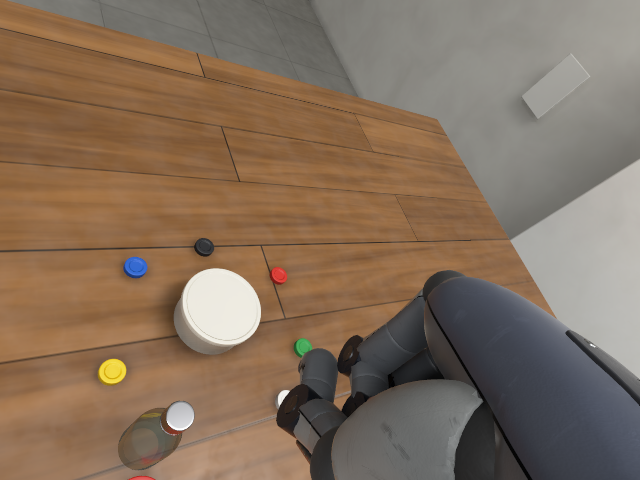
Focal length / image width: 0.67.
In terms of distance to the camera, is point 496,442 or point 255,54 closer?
point 496,442

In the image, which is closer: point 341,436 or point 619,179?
point 341,436

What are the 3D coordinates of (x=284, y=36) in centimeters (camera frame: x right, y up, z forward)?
(-25.5, 146.1, 311.4)

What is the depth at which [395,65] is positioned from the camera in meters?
2.974

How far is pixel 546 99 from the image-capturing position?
2140 mm

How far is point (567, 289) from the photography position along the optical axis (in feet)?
5.210

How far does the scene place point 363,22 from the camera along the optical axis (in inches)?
126.12

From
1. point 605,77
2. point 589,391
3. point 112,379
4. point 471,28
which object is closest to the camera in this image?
point 589,391

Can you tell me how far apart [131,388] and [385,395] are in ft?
1.672

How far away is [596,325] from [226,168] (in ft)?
4.617

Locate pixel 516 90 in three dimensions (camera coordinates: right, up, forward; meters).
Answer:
(1.055, 0.803, 2.330)

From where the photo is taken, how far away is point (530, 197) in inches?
89.76

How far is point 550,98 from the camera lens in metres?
2.125

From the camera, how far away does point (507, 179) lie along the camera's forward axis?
2.375 m

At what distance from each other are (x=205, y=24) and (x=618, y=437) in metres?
2.989

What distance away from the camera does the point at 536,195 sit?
2.256m

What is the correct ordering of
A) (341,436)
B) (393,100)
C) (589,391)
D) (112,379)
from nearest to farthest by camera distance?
1. (589,391)
2. (341,436)
3. (112,379)
4. (393,100)

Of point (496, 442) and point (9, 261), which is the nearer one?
point (496, 442)

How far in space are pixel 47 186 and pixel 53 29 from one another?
35.0cm

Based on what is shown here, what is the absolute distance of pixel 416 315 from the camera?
0.142m

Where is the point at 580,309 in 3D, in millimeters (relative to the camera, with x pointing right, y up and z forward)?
(934, -249, 1555)

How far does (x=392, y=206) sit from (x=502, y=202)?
5.157 feet

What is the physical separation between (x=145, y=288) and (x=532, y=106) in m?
2.192
